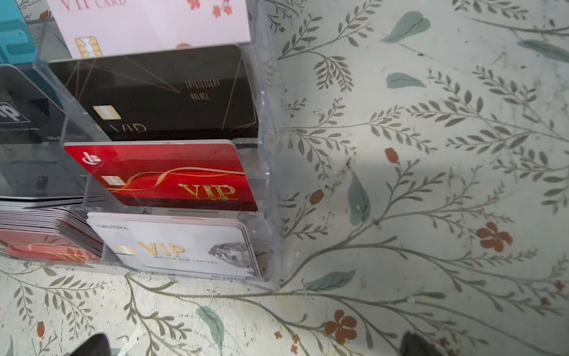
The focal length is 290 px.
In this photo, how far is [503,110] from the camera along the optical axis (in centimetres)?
18.4

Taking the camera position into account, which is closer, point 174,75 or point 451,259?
point 174,75

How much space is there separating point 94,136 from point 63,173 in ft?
0.315

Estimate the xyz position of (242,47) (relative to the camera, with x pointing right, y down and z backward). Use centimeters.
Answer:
(-1.6, -4.4, -10.6)

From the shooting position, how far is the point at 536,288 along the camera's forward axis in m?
0.155

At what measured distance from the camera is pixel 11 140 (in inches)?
6.80

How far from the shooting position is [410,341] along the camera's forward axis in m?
0.092

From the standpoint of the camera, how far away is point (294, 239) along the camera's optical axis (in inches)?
7.00

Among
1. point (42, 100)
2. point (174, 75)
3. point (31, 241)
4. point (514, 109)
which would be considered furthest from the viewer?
point (514, 109)

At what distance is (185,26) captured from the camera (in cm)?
11.6

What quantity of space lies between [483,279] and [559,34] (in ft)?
0.477

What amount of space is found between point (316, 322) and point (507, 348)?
3.51 inches

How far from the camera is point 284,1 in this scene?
232mm

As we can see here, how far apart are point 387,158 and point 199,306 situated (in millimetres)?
141

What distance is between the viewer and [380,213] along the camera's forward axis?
0.576 ft

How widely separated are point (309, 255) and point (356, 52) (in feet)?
0.436

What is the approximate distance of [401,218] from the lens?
0.569ft

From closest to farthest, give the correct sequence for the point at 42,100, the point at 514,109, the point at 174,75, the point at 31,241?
the point at 174,75 < the point at 42,100 < the point at 31,241 < the point at 514,109

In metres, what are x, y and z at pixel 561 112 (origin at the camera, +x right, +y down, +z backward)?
(0.151, -0.034, -0.179)

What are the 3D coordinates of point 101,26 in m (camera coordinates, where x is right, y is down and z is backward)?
(-0.079, -0.061, -0.120)

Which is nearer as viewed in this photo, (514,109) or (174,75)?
(174,75)

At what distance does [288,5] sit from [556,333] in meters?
0.243
